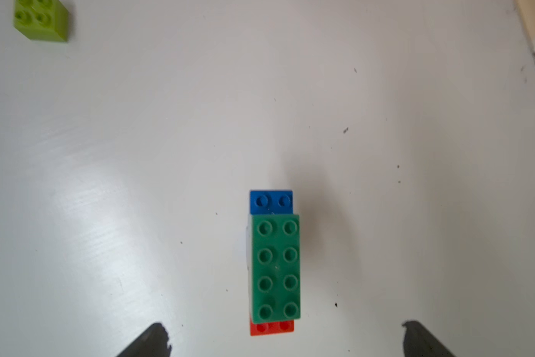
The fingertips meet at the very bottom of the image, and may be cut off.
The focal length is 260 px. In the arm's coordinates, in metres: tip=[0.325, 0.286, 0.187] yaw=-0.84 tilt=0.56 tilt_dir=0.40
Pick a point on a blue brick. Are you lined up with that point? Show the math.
Blue brick: at (270, 200)
Going straight down, the gripper lands at: (260, 296)
Error right in the picture ≈ 0.007 m
Error up in the picture ≈ 0.051 m
Picture right, in the arm's axes = (cos(yaw), sin(yaw)) = (cos(-0.84), sin(-0.84)) = (0.667, -0.745)
Picture up, in the arm's axes = (-sin(yaw), cos(yaw)) = (0.745, 0.667)
Move = error right · picture right + error up · picture up = 0.007 · (0.667, -0.745) + 0.051 · (0.745, 0.667) = (0.043, 0.029) m
Target = tip + move = (0.325, 0.286) + (0.043, 0.029) = (0.368, 0.315) m
Length of the move = √(0.043² + 0.029²) = 0.052 m
Lined up (within 0.02 m)? 0.052 ≥ 0.02, so no
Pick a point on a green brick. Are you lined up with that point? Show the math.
Green brick: at (276, 267)
Going straight down, the gripper lands at: (260, 296)
Error right in the picture ≈ 0.008 m
Error up in the picture ≈ 0.014 m
Picture right, in the arm's axes = (cos(yaw), sin(yaw)) = (cos(-0.84), sin(-0.84)) = (0.667, -0.745)
Picture up, in the arm's axes = (-sin(yaw), cos(yaw)) = (0.745, 0.667)
Move = error right · picture right + error up · picture up = 0.008 · (0.667, -0.745) + 0.014 · (0.745, 0.667) = (0.016, 0.003) m
Target = tip + move = (0.325, 0.286) + (0.016, 0.003) = (0.341, 0.289) m
Length of the move = √(0.016² + 0.003²) = 0.016 m
Lined up (within 0.02 m)? 0.016 < 0.02, so yes
